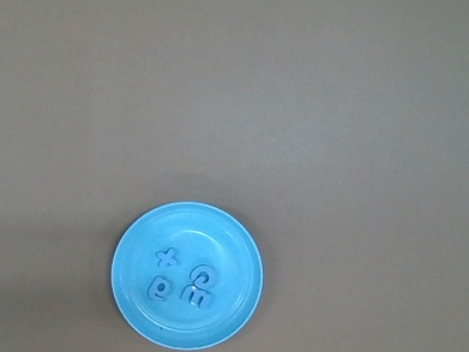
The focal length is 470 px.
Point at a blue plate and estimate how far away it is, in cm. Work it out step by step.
Location: (193, 228)
Edges: (110, 276), (263, 276)
Span in pixels = 263 − 110 = 153 px
True span ≈ 19.9 cm
Distance from the camera = focal length × true span ÷ span in pixels = 470 × 19.9 ÷ 153 = 61.1 cm
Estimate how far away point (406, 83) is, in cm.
58.9
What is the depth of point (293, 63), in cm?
58.9
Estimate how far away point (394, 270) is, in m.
0.622
